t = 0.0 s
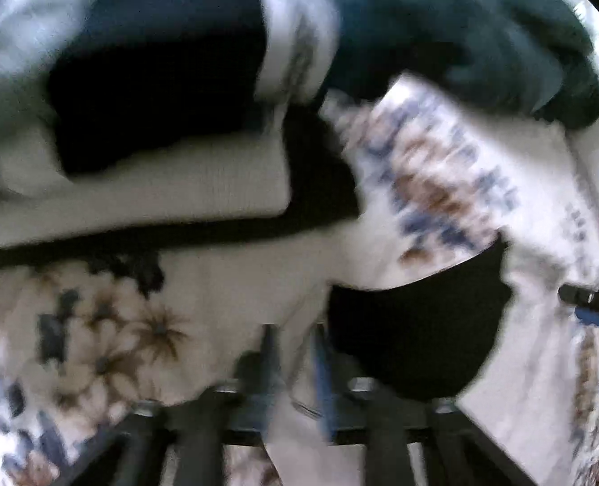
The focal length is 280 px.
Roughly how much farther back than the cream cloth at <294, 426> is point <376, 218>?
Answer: 2.4 inches
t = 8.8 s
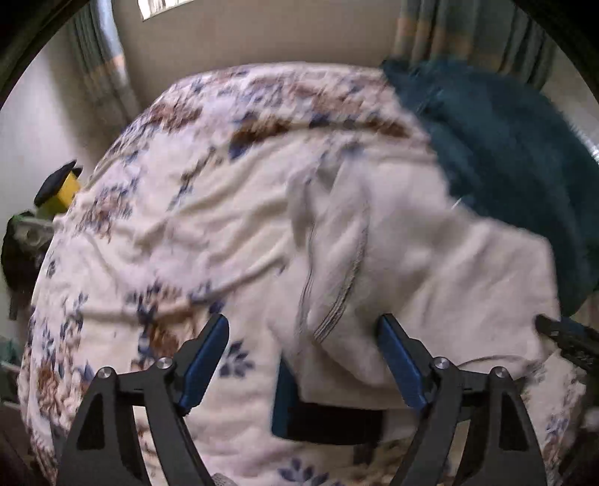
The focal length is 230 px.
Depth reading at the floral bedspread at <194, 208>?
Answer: 15.1 inches
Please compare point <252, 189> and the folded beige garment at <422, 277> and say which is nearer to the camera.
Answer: the folded beige garment at <422, 277>
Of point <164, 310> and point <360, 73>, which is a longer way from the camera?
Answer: point <360, 73>
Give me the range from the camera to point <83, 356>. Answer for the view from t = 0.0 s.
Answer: 4.6 inches
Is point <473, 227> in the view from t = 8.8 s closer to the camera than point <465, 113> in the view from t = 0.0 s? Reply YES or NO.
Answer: YES
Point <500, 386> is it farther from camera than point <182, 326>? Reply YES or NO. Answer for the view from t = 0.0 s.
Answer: YES
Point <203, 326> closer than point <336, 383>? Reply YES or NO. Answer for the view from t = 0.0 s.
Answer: NO
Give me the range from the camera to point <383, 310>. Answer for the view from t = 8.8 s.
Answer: 4.7 inches
